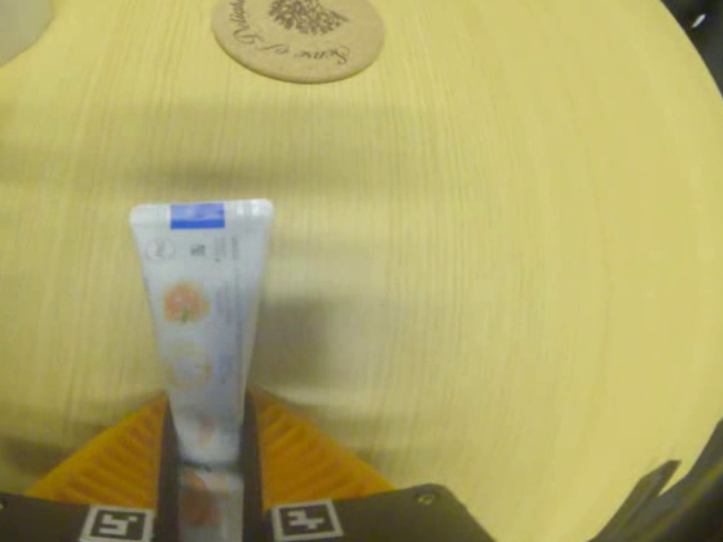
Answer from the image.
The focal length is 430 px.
Quick check: how far is the surface at (254, 114) from the toothpaste at (201, 318) (centimeters)?
approximately 11.3 cm
Tell me which of the surface at (369, 459) and the toothpaste at (201, 318) sits nearer to the lens.
the toothpaste at (201, 318)
What depth does the camera see the surface at (254, 114) at (centimeters)?
approximately 16.6 cm
Verify: the surface at (101, 242) has smaller depth from the camera than the surface at (528, 264). (yes/no)
yes
